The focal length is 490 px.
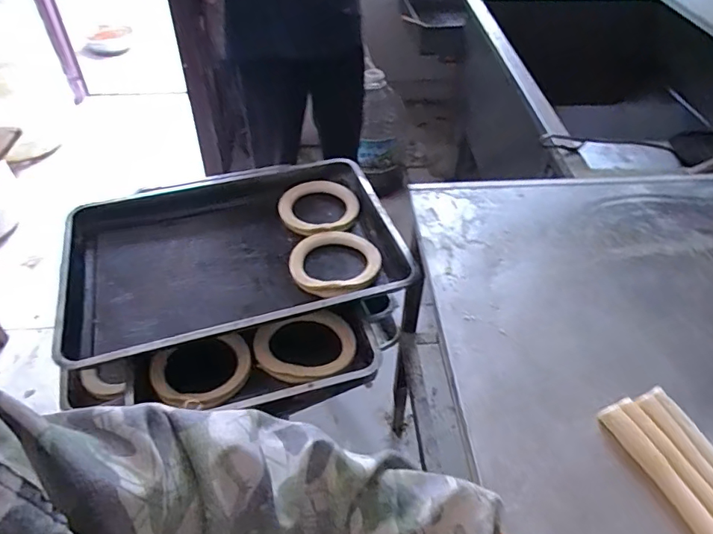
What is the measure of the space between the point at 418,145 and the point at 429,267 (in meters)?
2.28

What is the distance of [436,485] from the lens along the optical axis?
1.232 feet

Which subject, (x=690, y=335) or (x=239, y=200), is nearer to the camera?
(x=690, y=335)

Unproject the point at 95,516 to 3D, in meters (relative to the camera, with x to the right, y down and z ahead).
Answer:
(-0.130, 0.124, 0.244)

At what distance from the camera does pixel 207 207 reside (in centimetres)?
113.1

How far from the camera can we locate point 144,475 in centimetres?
25.9

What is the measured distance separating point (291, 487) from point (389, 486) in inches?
3.00

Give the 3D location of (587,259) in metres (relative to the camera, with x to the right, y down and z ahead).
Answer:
(0.344, -0.012, 0.741)

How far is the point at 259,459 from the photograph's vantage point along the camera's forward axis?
1.024 ft

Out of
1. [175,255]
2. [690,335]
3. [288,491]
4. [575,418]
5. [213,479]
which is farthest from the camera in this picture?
[175,255]

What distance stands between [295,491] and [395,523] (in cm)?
7.6

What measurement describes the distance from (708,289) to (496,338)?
322mm

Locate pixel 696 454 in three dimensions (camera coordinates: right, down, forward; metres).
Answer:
(0.341, 0.189, 0.509)

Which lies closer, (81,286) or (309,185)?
(81,286)

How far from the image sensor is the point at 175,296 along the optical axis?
0.91 m

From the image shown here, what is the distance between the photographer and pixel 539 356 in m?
0.62

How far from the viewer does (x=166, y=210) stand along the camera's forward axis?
1.11m

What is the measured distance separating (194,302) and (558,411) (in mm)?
629

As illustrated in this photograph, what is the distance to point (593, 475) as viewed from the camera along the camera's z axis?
0.51 m

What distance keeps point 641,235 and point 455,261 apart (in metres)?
0.32

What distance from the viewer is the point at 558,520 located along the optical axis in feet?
1.56

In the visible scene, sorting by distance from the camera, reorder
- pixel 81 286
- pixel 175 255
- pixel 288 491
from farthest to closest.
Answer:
pixel 175 255
pixel 81 286
pixel 288 491

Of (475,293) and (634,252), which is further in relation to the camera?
(634,252)
